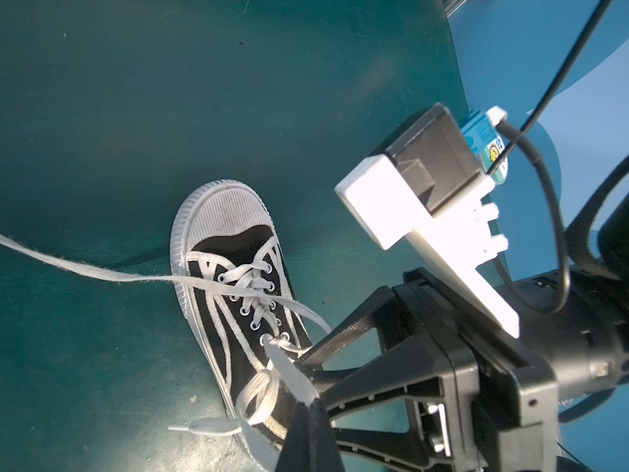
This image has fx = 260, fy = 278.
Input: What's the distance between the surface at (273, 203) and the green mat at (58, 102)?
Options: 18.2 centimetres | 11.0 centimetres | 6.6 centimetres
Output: 18.2 centimetres
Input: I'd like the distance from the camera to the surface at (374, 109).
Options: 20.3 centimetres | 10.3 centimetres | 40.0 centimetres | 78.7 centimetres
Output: 40.0 centimetres
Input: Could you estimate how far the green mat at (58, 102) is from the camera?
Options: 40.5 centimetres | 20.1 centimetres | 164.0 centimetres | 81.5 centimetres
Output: 20.1 centimetres
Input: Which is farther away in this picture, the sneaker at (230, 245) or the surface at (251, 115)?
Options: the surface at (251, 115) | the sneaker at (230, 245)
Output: the surface at (251, 115)
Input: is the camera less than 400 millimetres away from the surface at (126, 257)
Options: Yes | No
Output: Yes
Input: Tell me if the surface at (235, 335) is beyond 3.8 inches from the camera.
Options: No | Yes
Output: Yes
